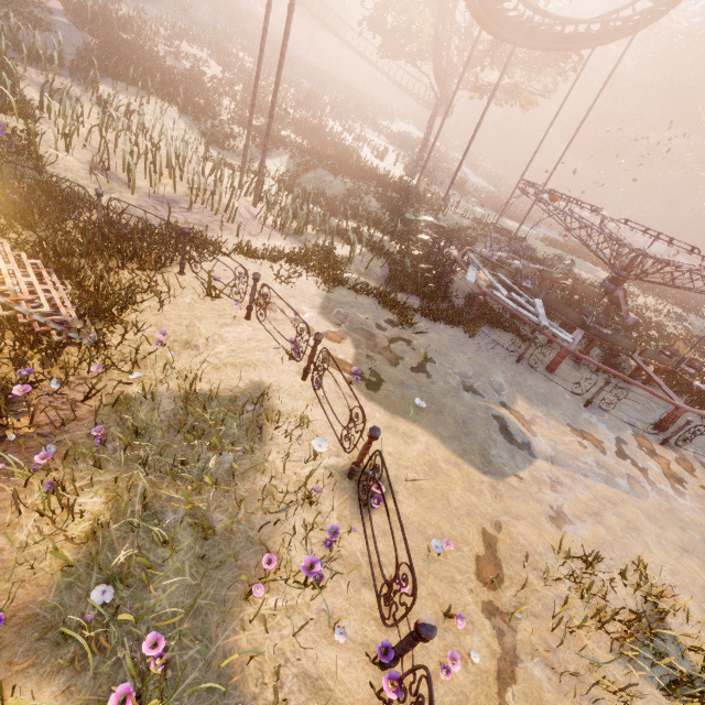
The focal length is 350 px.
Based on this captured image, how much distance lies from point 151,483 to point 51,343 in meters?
2.76

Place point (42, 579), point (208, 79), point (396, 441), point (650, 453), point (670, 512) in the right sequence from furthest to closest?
point (208, 79) > point (650, 453) > point (670, 512) > point (396, 441) > point (42, 579)

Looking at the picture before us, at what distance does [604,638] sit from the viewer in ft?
13.8

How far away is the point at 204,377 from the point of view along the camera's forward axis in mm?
5578

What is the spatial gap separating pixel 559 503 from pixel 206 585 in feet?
18.0

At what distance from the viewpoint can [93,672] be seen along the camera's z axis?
2734mm

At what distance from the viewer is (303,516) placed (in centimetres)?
420

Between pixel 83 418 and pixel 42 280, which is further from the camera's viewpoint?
pixel 42 280

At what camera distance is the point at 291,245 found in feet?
38.1

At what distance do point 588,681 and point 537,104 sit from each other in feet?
125

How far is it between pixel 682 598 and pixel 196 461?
7177 millimetres

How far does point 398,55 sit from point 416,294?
2495cm

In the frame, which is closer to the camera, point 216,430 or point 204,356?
point 216,430

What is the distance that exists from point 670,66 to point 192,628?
8021cm

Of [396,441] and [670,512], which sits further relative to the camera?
[670,512]

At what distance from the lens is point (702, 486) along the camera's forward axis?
807 cm

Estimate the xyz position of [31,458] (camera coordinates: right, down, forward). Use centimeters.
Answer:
(-363, 120, 399)

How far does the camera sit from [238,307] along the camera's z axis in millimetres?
6859

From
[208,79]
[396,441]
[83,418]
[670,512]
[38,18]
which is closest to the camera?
[83,418]

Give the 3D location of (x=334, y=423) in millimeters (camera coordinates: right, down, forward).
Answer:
(-286, 1119, 5551)

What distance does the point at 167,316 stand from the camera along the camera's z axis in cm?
634

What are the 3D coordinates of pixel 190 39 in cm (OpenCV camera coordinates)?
(-1324, -2553, 2872)

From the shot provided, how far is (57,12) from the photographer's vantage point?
19.7 m
